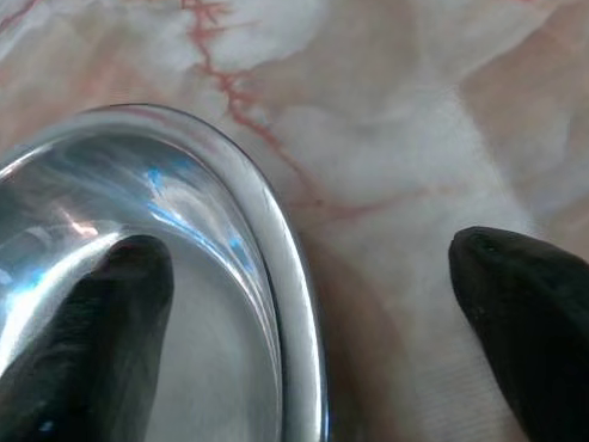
distance camera to the surface at (231, 315) = 12.9 centimetres
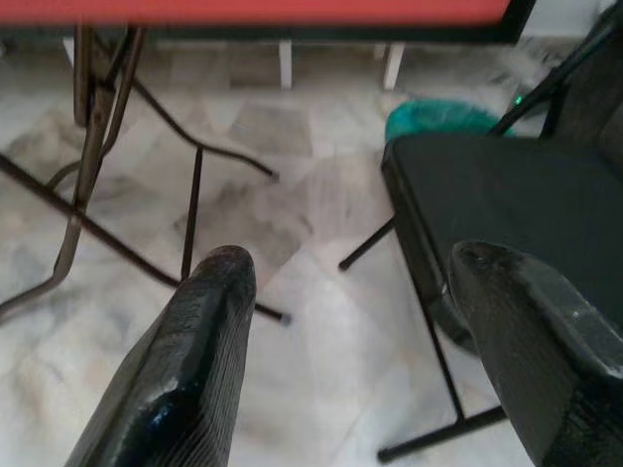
distance camera to the surface at (253, 221) = 106.3 centimetres
